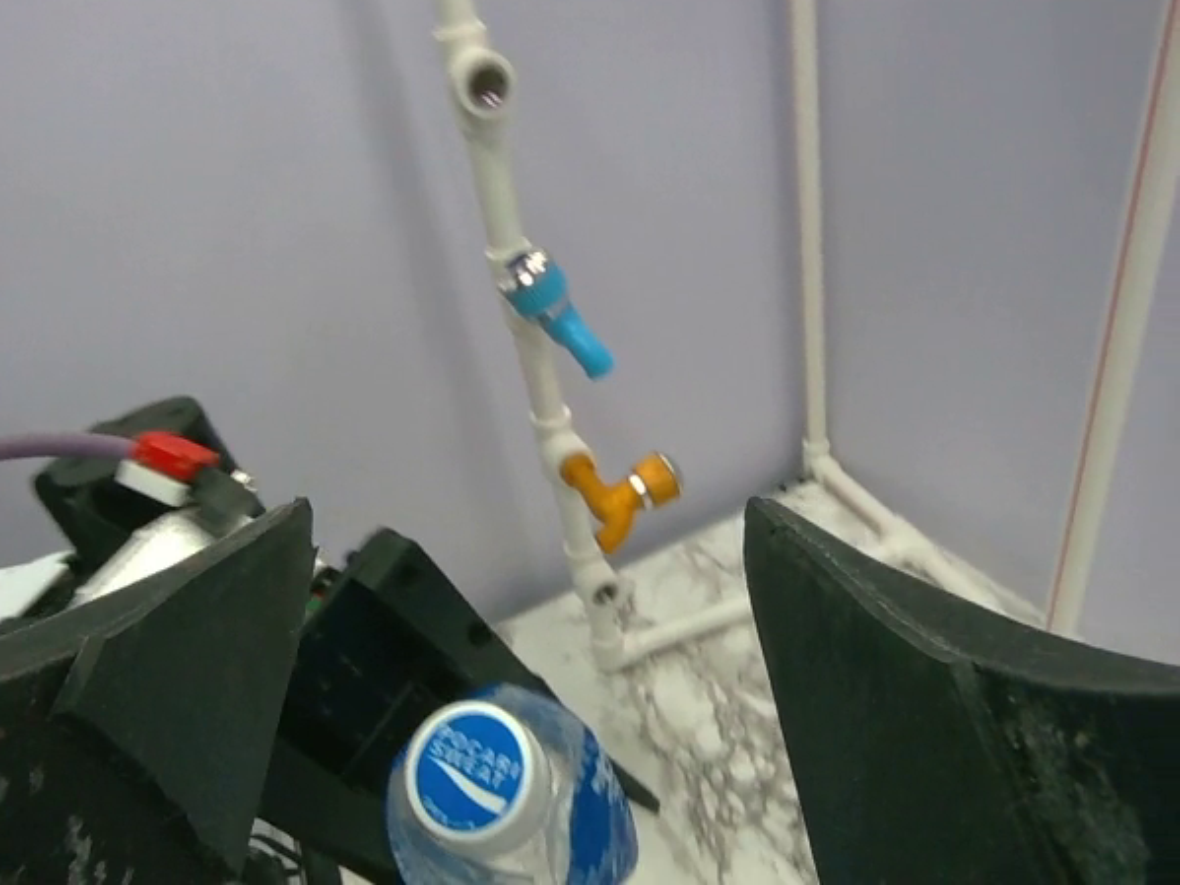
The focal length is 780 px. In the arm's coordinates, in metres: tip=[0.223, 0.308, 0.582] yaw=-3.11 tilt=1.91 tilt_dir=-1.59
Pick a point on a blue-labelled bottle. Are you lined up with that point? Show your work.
Blue-labelled bottle: at (503, 787)
Going straight down, the gripper lands at: (599, 865)
Error right in the image ≈ -0.014 m
Error up in the image ≈ -0.015 m, after correcting for the viewing angle (in raw pixels, the point is above the landing spot)
Image right, in the arm's axes = (cos(yaw), sin(yaw)) = (cos(-3.11), sin(-3.11)) = (-1.000, -0.032)
Image up, in the arm's axes = (-sin(yaw), cos(yaw)) = (0.032, -1.000)
Move = error right × image right + error up × image up = -0.014 × (-1.000, -0.032) + (-0.015) × (0.032, -1.000) = (0.014, 0.015) m
New position = tip + move = (0.223, 0.308) + (0.014, 0.015) = (0.237, 0.323) m
Distance to move = √(0.014² + 0.015²) = 0.021 m
Lined up (within 0.02 m)? 0.021 ≥ 0.02, so no
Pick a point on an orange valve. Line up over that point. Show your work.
Orange valve: at (653, 481)
Going straight down, the gripper lands at: (599, 865)
Error right in the image ≈ 0.042 m
Error up in the image ≈ 0.356 m
Image right, in the arm's axes = (cos(yaw), sin(yaw)) = (cos(-3.11), sin(-3.11)) = (-1.000, -0.032)
Image up, in the arm's axes = (-sin(yaw), cos(yaw)) = (0.032, -1.000)
Move = error right × image right + error up × image up = 0.042 × (-1.000, -0.032) + 0.356 × (0.032, -1.000) = (-0.031, -0.357) m
New position = tip + move = (0.223, 0.308) + (-0.031, -0.357) = (0.192, -0.049) m
Distance to move = √((-0.031)² + (-0.357)²) = 0.358 m
Lined up before the move (within 0.02 m)? 0.358 ≥ 0.02, so no
